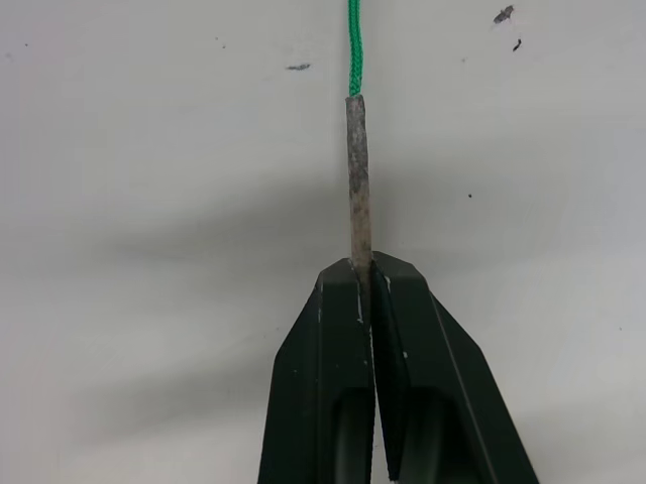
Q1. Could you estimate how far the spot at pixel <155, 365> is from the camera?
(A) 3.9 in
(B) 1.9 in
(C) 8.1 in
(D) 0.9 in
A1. (A)

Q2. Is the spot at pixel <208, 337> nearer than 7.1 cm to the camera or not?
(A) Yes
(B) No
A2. (B)

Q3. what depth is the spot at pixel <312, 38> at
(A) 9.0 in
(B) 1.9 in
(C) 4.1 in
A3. (C)

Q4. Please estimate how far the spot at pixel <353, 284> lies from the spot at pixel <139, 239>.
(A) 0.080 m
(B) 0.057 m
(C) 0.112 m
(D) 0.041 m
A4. (B)

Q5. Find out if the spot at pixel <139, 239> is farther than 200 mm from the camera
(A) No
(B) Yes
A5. (A)

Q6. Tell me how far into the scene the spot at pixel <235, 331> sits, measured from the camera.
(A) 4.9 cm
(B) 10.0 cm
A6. (B)

